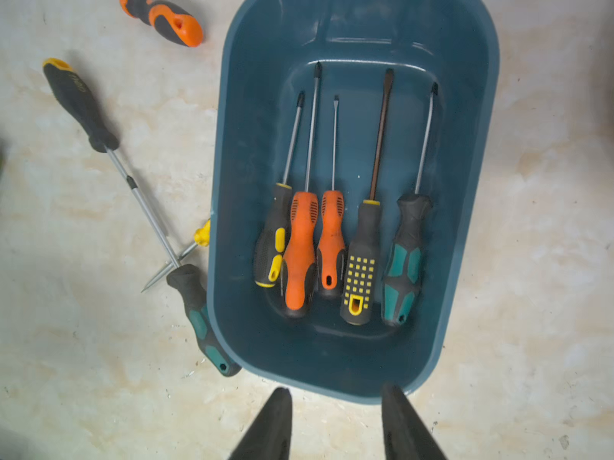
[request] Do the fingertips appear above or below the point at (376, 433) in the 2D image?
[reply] above
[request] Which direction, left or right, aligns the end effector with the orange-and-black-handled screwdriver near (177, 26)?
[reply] left
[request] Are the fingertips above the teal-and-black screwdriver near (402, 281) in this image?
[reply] no
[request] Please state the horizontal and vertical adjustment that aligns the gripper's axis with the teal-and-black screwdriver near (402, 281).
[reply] 47 mm right and 23 mm down
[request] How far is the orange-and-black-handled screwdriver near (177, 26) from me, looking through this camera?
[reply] about 213 mm
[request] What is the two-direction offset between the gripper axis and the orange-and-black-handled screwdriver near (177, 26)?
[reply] 134 mm left and 143 mm up
